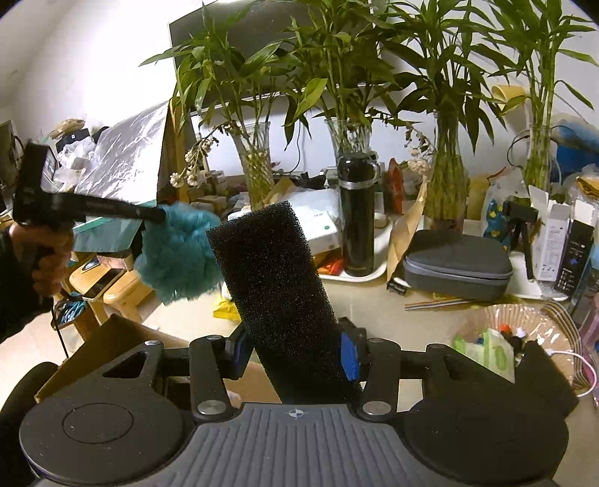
As seen in the photo, which lies farther from the camera: pixel x=261, y=96 or pixel x=251, y=224? Tell me briefly.
It would be pixel x=261, y=96.
Pick the farther one: pixel x=141, y=296 or pixel x=184, y=73. Tell me briefly.
Pixel x=141, y=296, it's more distant.
How much extra depth does pixel x=260, y=109 have over pixel x=285, y=238? Tell me briefly.
Roughly 48 centimeters farther from the camera.
Looking at this photo, what's the depth of pixel x=453, y=306? Tell me briefly.
That's 45 centimeters.
Measure pixel x=141, y=296 to pixel x=453, y=306, straight line. Tell me briefly.
Looks like 81 centimeters.
